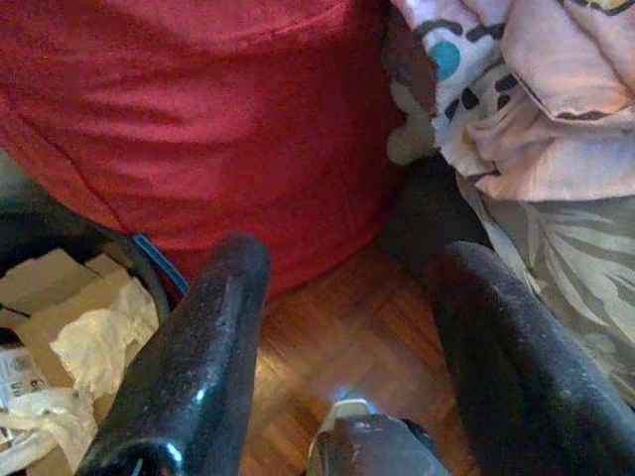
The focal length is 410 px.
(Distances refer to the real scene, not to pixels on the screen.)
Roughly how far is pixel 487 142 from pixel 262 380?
466mm

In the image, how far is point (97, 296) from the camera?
0.451 metres

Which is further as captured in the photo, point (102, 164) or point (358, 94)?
point (358, 94)

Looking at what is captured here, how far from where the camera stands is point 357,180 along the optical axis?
1.684 feet

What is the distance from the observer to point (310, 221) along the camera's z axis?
503 mm

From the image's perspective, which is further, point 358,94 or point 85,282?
point 85,282

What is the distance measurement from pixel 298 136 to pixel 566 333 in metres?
0.332

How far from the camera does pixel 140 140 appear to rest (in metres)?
0.271

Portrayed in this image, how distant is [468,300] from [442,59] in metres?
0.248

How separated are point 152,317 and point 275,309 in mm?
237

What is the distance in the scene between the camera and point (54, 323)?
0.452 meters

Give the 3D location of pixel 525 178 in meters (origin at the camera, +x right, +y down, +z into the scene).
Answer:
(0.152, -0.045, 0.290)

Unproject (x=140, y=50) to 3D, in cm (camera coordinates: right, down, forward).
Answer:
(-9.6, -10.2, 21.2)

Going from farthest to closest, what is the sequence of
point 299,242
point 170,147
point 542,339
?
point 299,242 → point 170,147 → point 542,339

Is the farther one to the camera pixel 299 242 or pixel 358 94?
pixel 299 242

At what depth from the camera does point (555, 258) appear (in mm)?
372

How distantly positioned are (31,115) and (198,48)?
4.06 inches

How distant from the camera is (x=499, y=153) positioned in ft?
1.018

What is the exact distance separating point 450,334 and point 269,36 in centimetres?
23.8

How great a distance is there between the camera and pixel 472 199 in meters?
0.427

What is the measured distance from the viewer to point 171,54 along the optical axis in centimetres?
22.6

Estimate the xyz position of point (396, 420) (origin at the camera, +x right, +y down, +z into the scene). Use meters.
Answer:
(0.056, 0.132, 0.285)

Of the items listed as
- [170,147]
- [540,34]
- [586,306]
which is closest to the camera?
[540,34]
